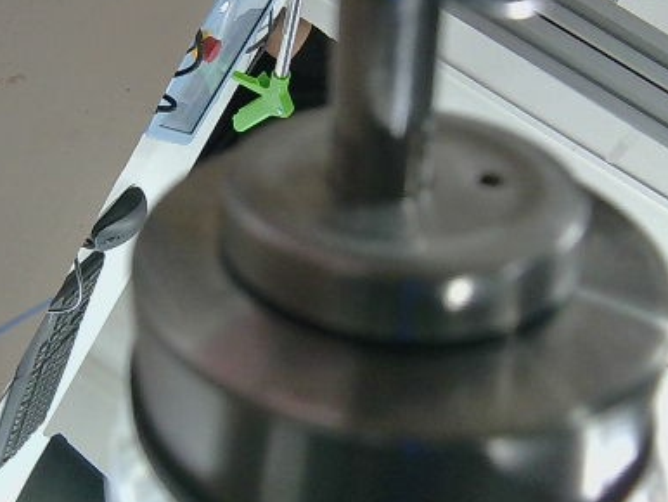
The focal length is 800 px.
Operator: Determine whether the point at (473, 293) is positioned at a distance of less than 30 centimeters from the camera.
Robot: Yep
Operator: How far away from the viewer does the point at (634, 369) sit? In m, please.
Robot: Close to 0.169 meters.
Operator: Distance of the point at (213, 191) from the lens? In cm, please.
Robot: I'd say 18.1 centimeters.
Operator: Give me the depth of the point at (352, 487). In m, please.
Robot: The point at (352, 487) sits about 0.146 meters away.
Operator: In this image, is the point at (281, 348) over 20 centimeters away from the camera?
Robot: Nope
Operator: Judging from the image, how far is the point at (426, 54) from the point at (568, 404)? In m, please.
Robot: ~0.070 meters
